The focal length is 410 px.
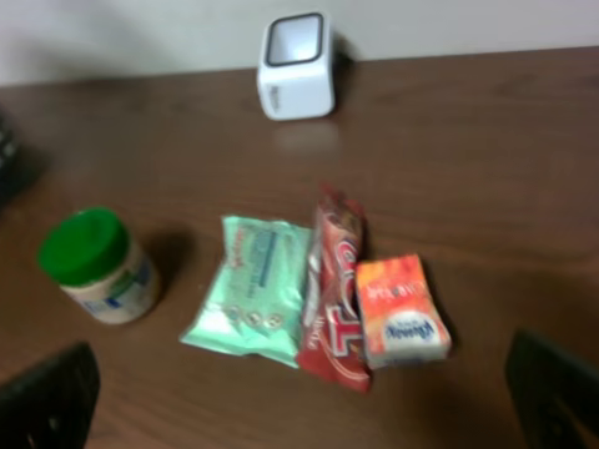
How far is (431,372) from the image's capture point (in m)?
0.264

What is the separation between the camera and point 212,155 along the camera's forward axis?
48.9 cm

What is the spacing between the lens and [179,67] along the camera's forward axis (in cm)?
68.5

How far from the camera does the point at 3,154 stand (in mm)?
502

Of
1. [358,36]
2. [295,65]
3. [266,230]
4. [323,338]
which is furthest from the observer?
[358,36]

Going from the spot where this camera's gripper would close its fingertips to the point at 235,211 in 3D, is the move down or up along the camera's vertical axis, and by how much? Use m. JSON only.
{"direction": "up", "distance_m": 0.048}

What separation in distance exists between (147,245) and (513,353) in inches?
14.80

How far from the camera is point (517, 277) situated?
11.59 inches

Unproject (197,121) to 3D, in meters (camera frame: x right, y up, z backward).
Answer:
(-0.140, 0.142, -0.553)

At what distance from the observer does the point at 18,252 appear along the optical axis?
450 millimetres

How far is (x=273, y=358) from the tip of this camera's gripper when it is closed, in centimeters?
19.6

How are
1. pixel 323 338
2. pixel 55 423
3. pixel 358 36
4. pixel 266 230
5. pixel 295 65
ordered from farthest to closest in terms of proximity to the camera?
1. pixel 358 36
2. pixel 295 65
3. pixel 266 230
4. pixel 323 338
5. pixel 55 423

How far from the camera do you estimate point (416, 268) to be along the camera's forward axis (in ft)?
0.918

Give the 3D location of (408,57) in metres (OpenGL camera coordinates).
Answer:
(0.145, 0.222, -0.537)

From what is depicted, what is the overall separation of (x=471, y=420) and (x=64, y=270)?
28.7cm

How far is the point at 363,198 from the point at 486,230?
0.109 metres

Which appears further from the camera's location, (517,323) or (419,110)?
(419,110)

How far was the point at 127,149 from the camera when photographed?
54.8 cm

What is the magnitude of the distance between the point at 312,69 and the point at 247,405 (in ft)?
1.133

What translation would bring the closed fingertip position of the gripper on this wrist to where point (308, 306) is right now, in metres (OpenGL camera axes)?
(0.008, -0.025, -0.201)

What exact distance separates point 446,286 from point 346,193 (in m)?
0.132

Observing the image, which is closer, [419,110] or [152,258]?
[152,258]

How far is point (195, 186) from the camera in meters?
0.456

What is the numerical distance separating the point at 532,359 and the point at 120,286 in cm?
30.1

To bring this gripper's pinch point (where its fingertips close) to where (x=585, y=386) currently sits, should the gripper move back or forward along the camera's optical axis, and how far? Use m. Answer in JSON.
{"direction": "back", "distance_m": 0.025}

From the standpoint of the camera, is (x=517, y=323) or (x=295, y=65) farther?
(x=295, y=65)

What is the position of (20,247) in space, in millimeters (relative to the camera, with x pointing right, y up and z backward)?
(-318, -26, -454)
